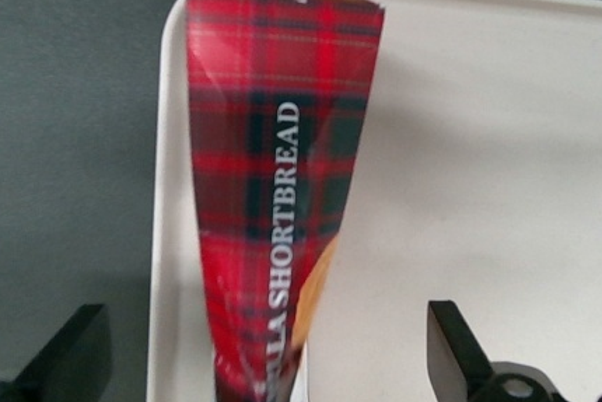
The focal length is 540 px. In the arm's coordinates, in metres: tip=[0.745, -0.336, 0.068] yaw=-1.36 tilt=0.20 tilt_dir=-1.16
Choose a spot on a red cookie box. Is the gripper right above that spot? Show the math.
Red cookie box: at (275, 212)
Spot straight below the gripper: (264, 307)
Gap right in the image ≈ -0.004 m
Gap up in the image ≈ 0.044 m
Image right, in the arm's axes = (cos(yaw), sin(yaw)) = (cos(-1.36), sin(-1.36)) = (0.209, -0.978)
Image up, in the arm's axes = (-sin(yaw), cos(yaw)) = (0.978, 0.209)
Move = gap right × image right + gap up × image up = -0.004 × (0.209, -0.978) + 0.044 × (0.978, 0.209) = (0.042, 0.013) m
Goal = tip + move = (0.745, -0.336) + (0.042, 0.013) = (0.787, -0.323) m
Length of the move = √(0.042² + 0.013²) = 0.044 m
Lined up (within 0.02 m)? 0.044 ≥ 0.02, so no
